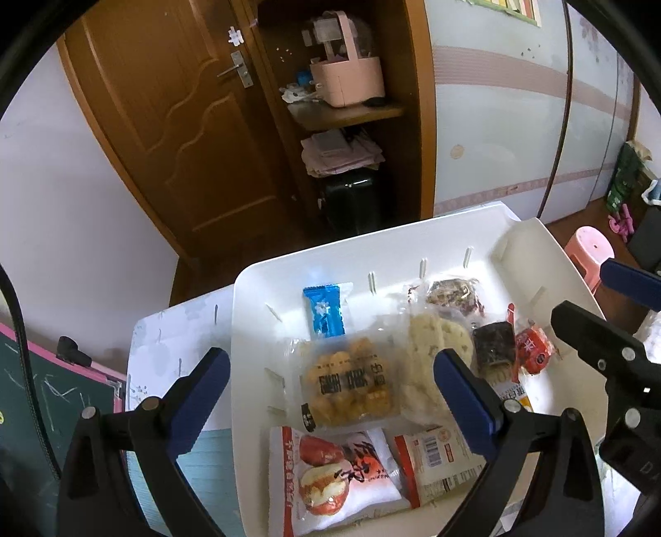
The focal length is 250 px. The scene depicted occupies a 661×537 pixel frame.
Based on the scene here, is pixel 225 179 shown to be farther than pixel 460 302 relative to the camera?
Yes

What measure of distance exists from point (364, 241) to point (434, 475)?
211mm

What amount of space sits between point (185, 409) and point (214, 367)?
1.03 inches

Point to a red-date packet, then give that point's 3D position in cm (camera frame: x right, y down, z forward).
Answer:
(331, 475), at (0.2, 13.3, 13.6)

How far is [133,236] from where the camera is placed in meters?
1.000

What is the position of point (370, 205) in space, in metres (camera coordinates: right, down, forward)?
(0.169, -0.302, 0.993)

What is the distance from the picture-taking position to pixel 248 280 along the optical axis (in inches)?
9.12

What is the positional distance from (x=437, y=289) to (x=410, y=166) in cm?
59.8

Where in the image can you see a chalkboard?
[41,405]

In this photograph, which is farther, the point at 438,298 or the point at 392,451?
the point at 438,298

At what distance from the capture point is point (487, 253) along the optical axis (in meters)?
0.266

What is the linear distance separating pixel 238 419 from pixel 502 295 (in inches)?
11.60

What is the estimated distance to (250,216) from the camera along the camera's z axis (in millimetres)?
1370

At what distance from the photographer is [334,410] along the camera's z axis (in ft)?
0.601

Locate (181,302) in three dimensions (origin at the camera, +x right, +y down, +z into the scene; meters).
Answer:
(-0.820, 0.122, 1.250)

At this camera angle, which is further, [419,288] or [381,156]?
[381,156]

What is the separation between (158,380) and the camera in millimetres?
276

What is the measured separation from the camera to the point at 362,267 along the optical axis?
0.834ft

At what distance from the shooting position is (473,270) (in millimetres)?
274

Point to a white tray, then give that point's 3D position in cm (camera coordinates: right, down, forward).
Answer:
(265, 289), at (-6.4, 0.9, 25.1)

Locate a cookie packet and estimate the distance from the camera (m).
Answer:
(351,384), 0.192 m

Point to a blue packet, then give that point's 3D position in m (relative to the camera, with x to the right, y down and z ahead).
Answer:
(326, 314), at (-0.002, 0.033, 0.249)
